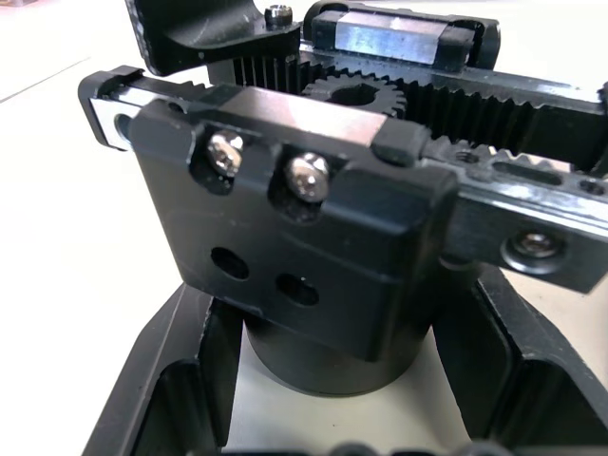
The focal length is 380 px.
- What depth does the camera see the point at (369, 417) at?
a) 0.182 m b) 0.084 m
- b
- How far is the point at (66, 416) from where the picture was taken?
a) 0.024 m b) 0.046 m c) 0.164 m d) 0.087 m
- d
- Find the depth of the point at (163, 53).
a) 0.131 m b) 0.062 m
- b
- Find the depth of the point at (487, 405).
a) 0.063 m b) 0.136 m
- a
- How far into the scene is the point at (147, 412), counting from the camera?
a) 0.029 m b) 0.053 m
- b
